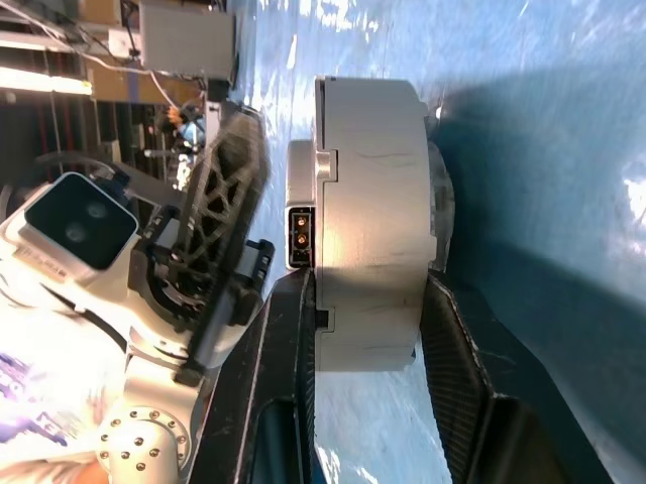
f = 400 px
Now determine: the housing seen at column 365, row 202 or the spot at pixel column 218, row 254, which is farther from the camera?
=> I'd go with the spot at pixel column 218, row 254.
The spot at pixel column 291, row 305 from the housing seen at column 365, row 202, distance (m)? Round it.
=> Straight line: 0.03 m.
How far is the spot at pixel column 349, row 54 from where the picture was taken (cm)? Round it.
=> It's roughly 20 cm from the lens.
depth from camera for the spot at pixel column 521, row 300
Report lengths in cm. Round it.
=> That's 10 cm.
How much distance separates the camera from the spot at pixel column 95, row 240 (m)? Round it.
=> That's 0.18 m.
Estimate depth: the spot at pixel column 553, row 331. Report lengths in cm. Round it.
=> It's about 9 cm away.
